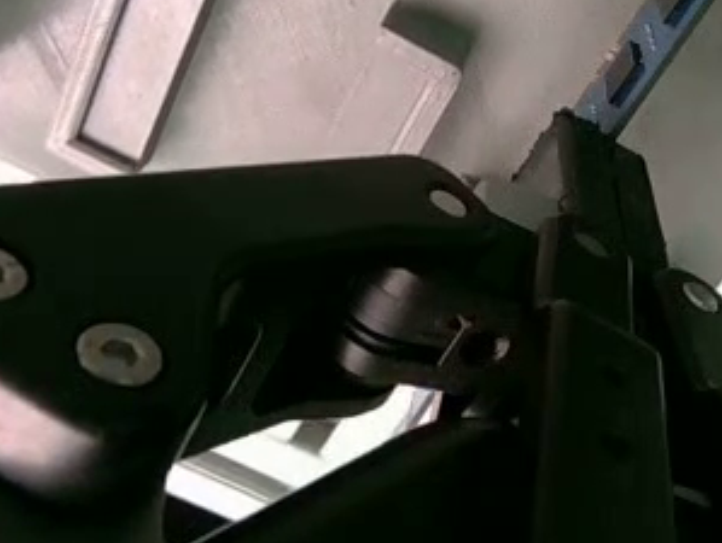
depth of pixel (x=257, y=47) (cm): 19.0
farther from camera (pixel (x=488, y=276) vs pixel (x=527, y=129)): pixel (x=527, y=129)
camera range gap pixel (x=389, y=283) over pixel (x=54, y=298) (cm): 2.6
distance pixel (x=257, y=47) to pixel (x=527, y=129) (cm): 5.5
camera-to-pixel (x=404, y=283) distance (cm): 10.5
